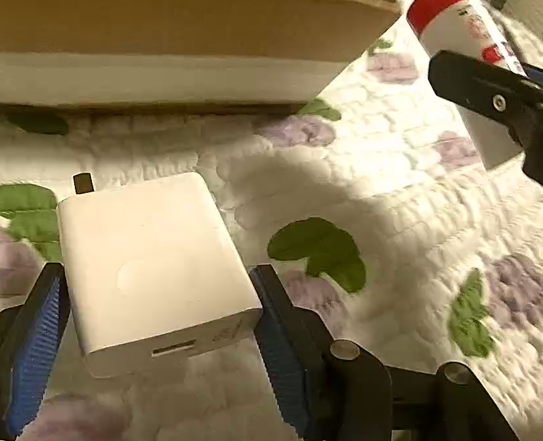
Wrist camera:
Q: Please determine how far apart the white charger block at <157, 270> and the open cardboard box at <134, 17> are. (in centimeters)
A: Approx. 8.7 cm.
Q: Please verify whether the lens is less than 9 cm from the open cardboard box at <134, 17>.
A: No.
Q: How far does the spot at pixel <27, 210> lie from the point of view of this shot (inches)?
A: Approx. 6.0 in.
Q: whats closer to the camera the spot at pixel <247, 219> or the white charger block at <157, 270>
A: The white charger block at <157, 270>.
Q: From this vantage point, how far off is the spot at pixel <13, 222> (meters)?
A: Approx. 0.148 m.
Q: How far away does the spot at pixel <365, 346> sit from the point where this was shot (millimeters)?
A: Approx. 181 mm.
